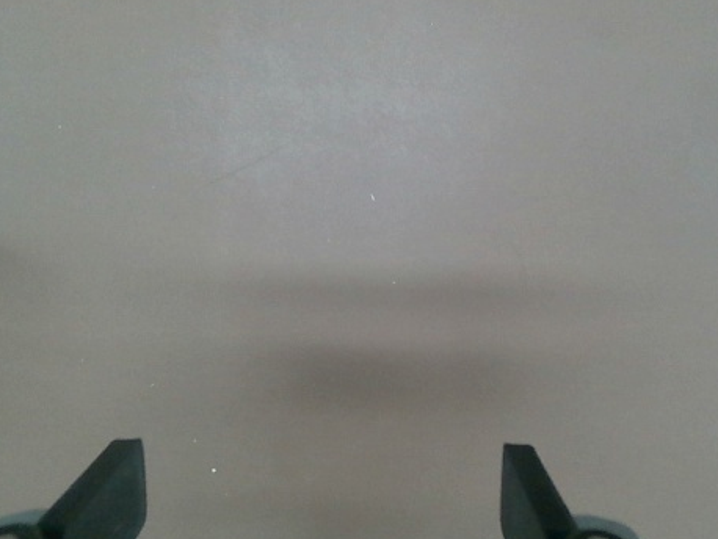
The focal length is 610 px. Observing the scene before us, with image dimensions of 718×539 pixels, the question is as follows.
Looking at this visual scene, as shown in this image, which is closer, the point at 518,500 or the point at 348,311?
the point at 518,500

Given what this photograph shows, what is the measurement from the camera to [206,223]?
55.2cm

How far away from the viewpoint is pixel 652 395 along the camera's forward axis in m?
0.573

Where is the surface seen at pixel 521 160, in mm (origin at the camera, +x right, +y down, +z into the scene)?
(146, -99, 540)

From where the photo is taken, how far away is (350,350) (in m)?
0.569

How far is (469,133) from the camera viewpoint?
21.14 inches

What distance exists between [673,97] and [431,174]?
22.8 centimetres

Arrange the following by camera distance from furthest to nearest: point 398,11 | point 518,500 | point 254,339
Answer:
point 254,339 → point 398,11 → point 518,500

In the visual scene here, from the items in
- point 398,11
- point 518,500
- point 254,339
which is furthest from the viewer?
point 254,339

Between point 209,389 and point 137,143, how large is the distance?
9.27 inches

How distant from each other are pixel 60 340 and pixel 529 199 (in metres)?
0.452

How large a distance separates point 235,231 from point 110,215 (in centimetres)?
11.5

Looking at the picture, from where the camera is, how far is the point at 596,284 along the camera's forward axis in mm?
557

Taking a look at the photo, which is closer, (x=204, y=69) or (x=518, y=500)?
(x=518, y=500)

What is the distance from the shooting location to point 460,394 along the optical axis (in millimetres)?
575

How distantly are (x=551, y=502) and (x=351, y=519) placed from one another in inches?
20.24

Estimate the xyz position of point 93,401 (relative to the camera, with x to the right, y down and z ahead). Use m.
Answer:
(-0.250, 0.124, 0.579)

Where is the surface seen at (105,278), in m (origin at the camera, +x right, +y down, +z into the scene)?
(-0.232, 0.007, 0.561)

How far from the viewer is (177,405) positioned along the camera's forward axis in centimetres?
57.9

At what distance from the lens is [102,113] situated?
538 mm

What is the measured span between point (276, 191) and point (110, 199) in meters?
0.151

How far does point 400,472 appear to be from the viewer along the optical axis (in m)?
0.588
